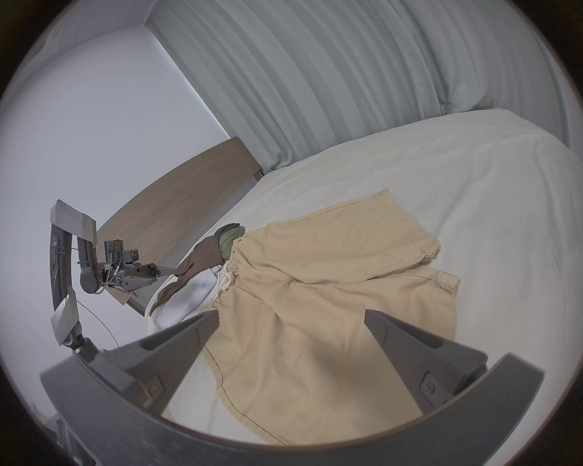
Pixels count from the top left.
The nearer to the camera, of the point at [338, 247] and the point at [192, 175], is the point at [338, 247].
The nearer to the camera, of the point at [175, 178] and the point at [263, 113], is the point at [175, 178].
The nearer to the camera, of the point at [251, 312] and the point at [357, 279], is the point at [357, 279].
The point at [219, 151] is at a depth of 1.14 m.
